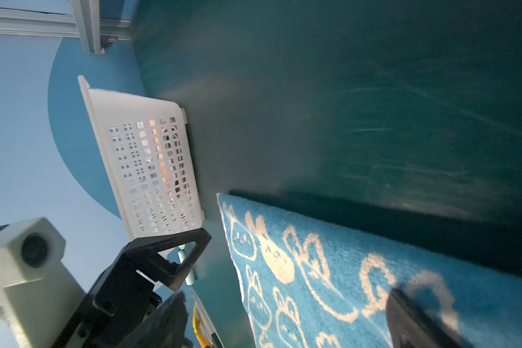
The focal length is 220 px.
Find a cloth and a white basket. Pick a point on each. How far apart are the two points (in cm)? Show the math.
Cloth: at (320, 272), depth: about 13.5 cm
White basket: at (138, 124), depth: about 27.0 cm
Difference across the image: about 22.9 cm
Depth difference = 27.0 - 13.5 = 13.5 cm
Distance = sqrt(difference across the image^2 + depth difference^2) = sqrt(22.9^2 + 13.5^2) = 26.6 cm
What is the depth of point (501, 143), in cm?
6.9
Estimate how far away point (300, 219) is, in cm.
14.7
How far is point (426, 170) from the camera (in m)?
0.09
